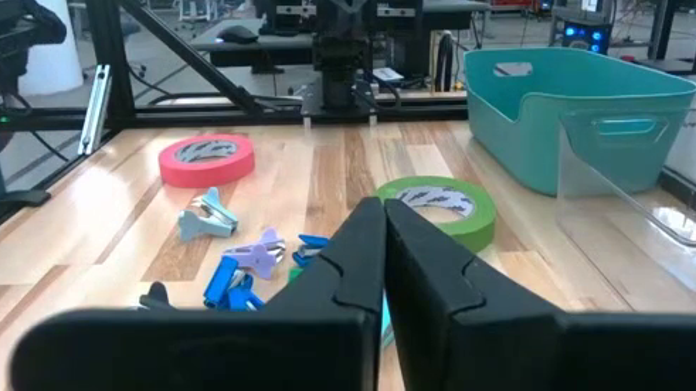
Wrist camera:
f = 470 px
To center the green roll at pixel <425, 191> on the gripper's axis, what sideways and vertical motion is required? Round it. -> 3 inches right, 7 inches down
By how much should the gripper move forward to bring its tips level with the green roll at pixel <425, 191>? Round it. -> 13 inches
